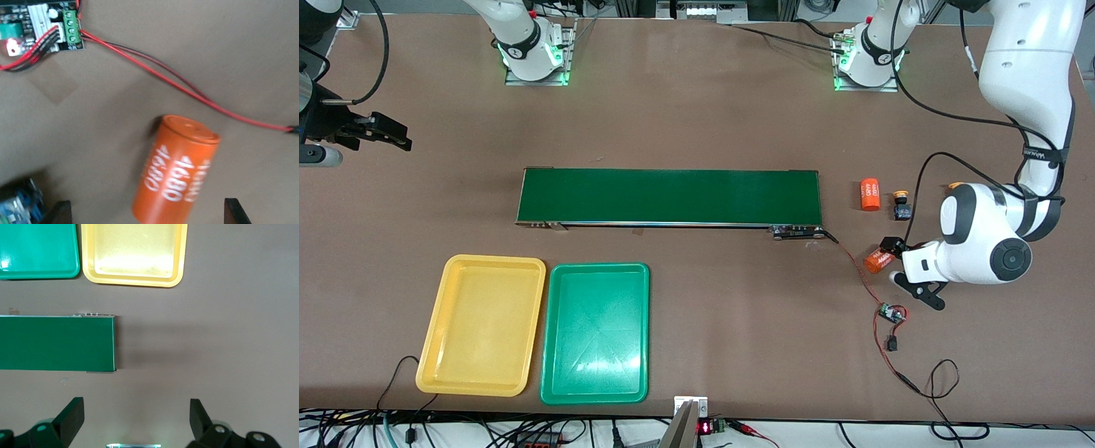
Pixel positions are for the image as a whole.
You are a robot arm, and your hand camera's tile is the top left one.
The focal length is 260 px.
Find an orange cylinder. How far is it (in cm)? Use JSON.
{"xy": [177, 174], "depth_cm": 18.1}
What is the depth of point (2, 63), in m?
0.177
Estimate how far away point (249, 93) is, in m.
0.219
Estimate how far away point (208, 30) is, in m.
0.198
